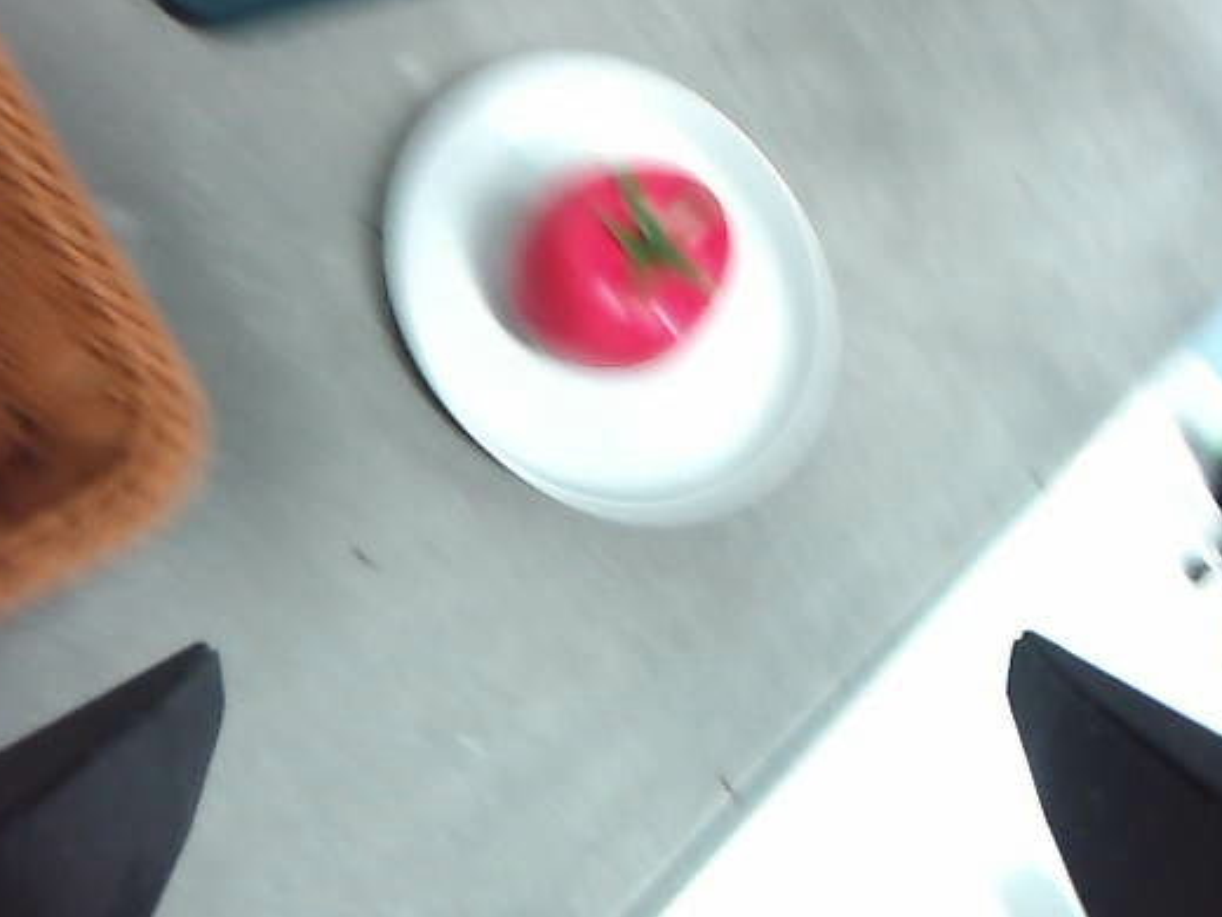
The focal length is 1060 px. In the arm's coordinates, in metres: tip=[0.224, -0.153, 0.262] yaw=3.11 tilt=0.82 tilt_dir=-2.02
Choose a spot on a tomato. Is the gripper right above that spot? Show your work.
Tomato: pixel (623, 269)
Going straight down, the gripper lands at: (315, 775)
Gap right in the image ≈ 0.077 m
Gap up in the image ≈ 0.159 m
Image right, in the arm's axes = (cos(yaw), sin(yaw)) = (cos(3.11), sin(3.11)) = (-1.000, 0.032)
Image up, in the arm's axes = (-sin(yaw), cos(yaw)) = (-0.032, -1.000)
Move = gap right · image right + gap up · image up = 0.077 · (-1.000, 0.032) + 0.159 · (-0.032, -1.000) = (-0.082, -0.157) m
New position = tip + move = (0.224, -0.153) + (-0.082, -0.157) = (0.142, -0.310) m
Length of the move = √((-0.082)² + (-0.157)²) = 0.177 m
Lined up (within 0.02 m)? 0.177 ≥ 0.02, so no
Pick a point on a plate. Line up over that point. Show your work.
Plate: pixel (755, 436)
Going straight down, the gripper lands at: (315, 775)
Gap right in the image ≈ 0.159 m
Gap up in the image ≈ 0.130 m
Image right, in the arm's axes = (cos(yaw), sin(yaw)) = (cos(3.11), sin(3.11)) = (-1.000, 0.032)
Image up, in the arm's axes = (-sin(yaw), cos(yaw)) = (-0.032, -1.000)
Move = gap right · image right + gap up · image up = 0.159 · (-1.000, 0.032) + 0.130 · (-0.032, -1.000) = (-0.163, -0.125) m
New position = tip + move = (0.224, -0.153) + (-0.163, -0.125) = (0.061, -0.278) m
Length of the move = √((-0.163)² + (-0.125)²) = 0.205 m
Lined up to begin with (within 0.02 m)? 0.205 ≥ 0.02, so no
